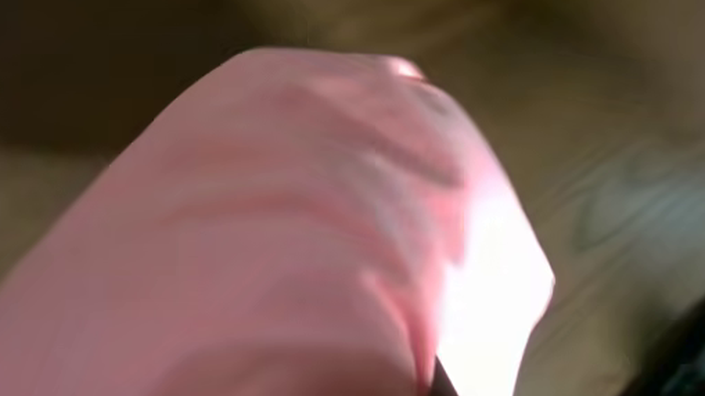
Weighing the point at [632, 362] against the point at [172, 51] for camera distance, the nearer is the point at [172, 51].
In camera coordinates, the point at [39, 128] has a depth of 0.25 meters.
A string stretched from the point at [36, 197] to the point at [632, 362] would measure 0.51 meters.
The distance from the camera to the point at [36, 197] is 0.25 meters.
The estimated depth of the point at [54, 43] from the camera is 0.25 meters.
